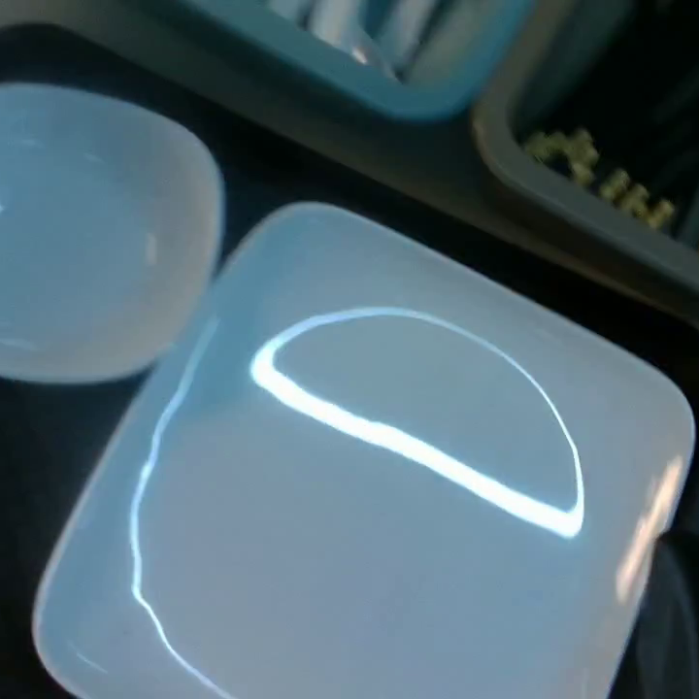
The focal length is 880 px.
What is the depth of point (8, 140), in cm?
37.8
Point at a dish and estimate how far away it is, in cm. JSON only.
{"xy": [42, 234], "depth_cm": 38.5}
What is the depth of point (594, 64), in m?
0.447
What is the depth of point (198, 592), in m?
0.369
